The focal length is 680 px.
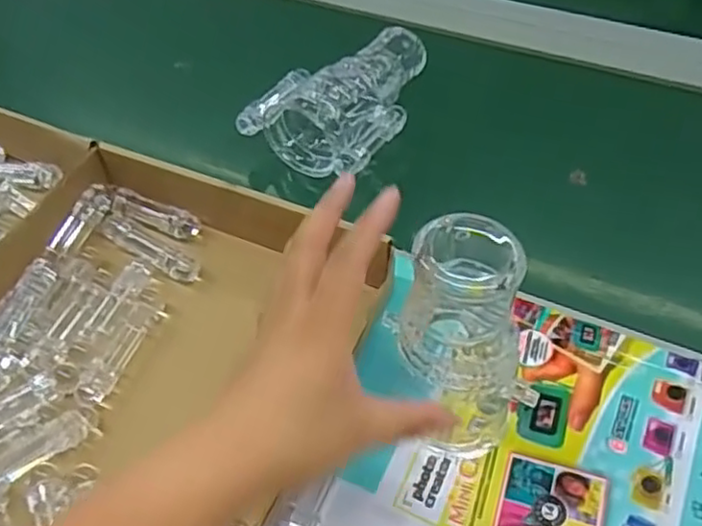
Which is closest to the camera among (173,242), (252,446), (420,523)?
(252,446)

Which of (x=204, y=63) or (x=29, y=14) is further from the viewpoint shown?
(x=204, y=63)

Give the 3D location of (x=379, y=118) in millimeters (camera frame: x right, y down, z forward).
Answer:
(26, -129, 606)

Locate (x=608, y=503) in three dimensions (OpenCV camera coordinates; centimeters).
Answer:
(15.9, 14.9, 42.0)

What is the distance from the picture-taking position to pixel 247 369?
0.32m

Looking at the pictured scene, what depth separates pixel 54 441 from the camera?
0.45 m

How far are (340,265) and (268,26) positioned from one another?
3.151ft

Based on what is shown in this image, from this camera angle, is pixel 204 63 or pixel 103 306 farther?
pixel 204 63

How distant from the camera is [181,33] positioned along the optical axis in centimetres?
115.7

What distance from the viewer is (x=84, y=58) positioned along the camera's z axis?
111.3 cm

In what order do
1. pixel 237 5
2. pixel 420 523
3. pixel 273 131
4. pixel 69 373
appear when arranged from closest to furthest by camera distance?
pixel 420 523 → pixel 69 373 → pixel 273 131 → pixel 237 5

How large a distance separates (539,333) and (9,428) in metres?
0.37

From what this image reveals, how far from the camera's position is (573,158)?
0.93 m

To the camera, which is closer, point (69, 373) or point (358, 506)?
point (358, 506)

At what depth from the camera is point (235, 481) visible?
290 millimetres

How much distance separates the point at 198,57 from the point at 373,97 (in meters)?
0.67

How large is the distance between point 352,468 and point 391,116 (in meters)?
0.31

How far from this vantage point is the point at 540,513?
1.375ft

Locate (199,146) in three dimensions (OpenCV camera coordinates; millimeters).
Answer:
(-285, -219, 1277)

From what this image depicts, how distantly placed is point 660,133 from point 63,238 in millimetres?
713

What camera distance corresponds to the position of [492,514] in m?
0.42

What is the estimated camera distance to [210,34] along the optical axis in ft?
3.84

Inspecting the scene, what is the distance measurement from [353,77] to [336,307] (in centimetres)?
35.9
